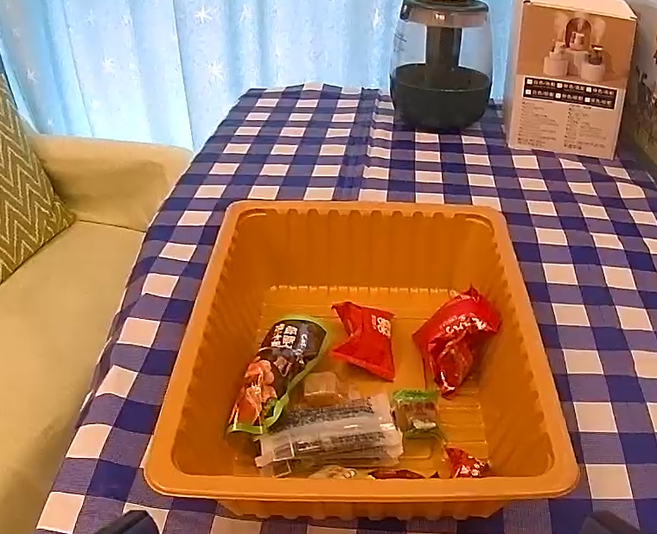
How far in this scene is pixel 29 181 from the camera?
122.2cm

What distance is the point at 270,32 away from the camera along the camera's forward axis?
1.150 meters

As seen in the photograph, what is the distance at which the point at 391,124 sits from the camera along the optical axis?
0.817 meters

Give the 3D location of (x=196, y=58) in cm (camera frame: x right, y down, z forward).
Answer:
(-26.0, -41.6, 121.2)

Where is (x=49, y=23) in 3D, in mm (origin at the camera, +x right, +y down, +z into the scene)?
(-636, -573, 1308)

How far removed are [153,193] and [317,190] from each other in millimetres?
671

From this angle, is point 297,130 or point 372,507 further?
point 297,130

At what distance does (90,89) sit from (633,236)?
47.25 inches

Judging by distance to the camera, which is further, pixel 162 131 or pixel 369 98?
pixel 162 131

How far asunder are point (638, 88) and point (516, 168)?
211mm

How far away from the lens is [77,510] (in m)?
0.355

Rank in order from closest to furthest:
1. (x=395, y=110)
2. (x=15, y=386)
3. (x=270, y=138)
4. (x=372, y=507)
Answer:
(x=372, y=507) < (x=270, y=138) < (x=395, y=110) < (x=15, y=386)

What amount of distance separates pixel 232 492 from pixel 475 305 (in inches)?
8.79

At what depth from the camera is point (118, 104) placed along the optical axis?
1.365 m

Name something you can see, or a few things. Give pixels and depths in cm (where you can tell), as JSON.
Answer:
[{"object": "white box", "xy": [569, 73], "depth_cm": 69.9}, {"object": "dark green-edged pouch", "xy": [275, 376], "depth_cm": 40.1}, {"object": "orange tray", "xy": [363, 229], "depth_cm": 51.2}, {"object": "clear-wrapped bar", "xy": [333, 432]}, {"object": "dark glass jar", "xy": [441, 65]}]

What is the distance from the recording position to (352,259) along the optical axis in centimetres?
52.2

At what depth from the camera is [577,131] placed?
0.733 meters

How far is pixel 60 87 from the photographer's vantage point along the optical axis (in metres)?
1.397
